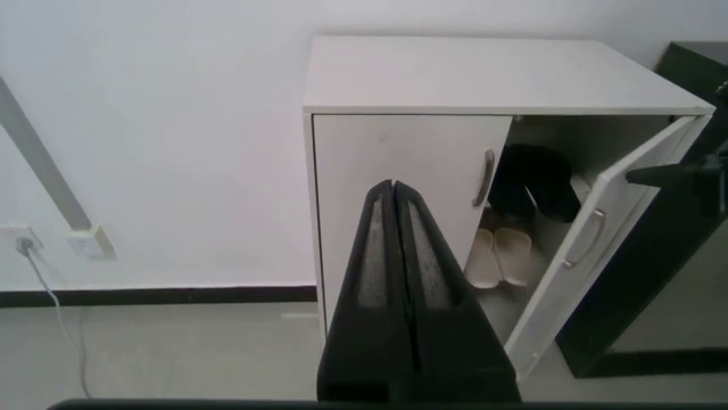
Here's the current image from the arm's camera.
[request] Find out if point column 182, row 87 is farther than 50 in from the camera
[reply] no
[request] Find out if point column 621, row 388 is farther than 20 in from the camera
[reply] yes
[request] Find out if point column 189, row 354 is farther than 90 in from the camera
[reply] no
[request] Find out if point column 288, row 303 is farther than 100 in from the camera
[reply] no
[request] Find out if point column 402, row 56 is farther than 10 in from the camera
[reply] yes
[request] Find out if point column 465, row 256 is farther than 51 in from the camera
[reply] no
